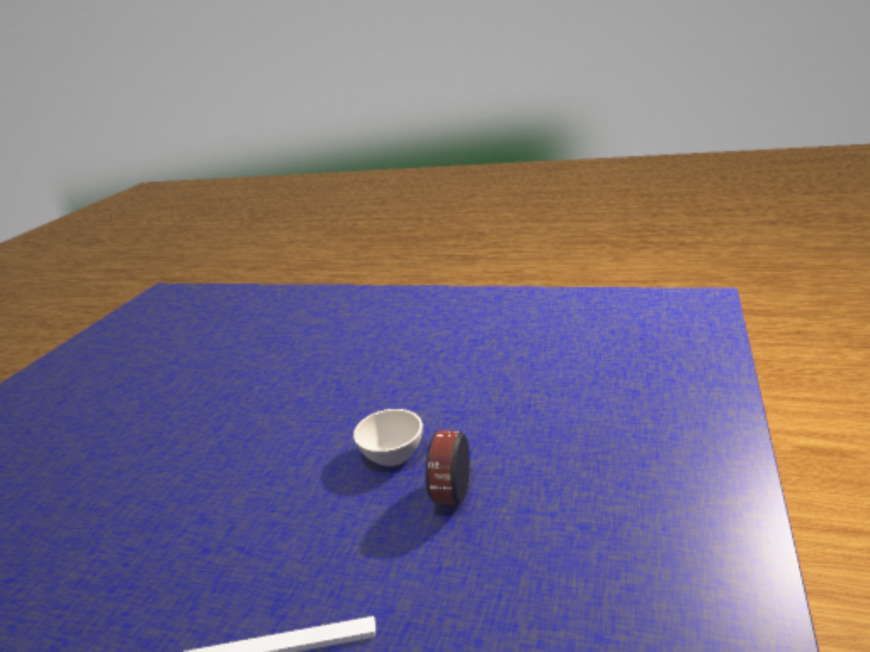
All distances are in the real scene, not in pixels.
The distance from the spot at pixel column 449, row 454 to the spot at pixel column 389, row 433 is 7.1 in.
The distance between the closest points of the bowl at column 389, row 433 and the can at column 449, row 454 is 1.6 in.
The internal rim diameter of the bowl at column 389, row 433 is 3.4 in.
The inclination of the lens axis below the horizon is 27°.
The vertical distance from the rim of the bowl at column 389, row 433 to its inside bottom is 1.5 in.
